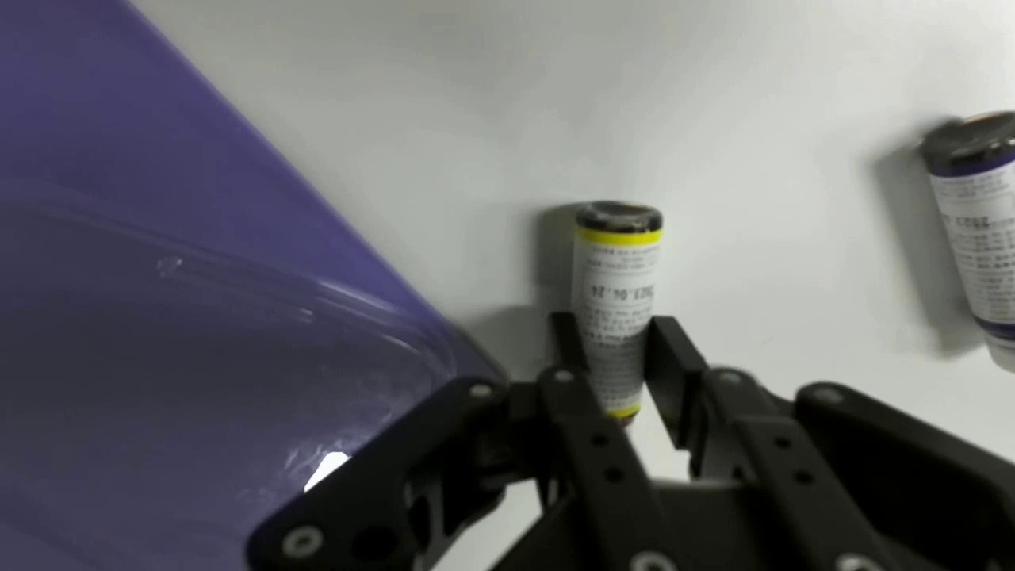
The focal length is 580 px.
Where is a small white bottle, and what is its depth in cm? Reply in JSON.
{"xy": [616, 278], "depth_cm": 15.5}
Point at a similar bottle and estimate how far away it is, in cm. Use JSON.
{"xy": [982, 237], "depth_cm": 15.7}
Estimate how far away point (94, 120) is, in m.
0.158
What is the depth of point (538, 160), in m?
0.165
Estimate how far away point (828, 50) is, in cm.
15.6
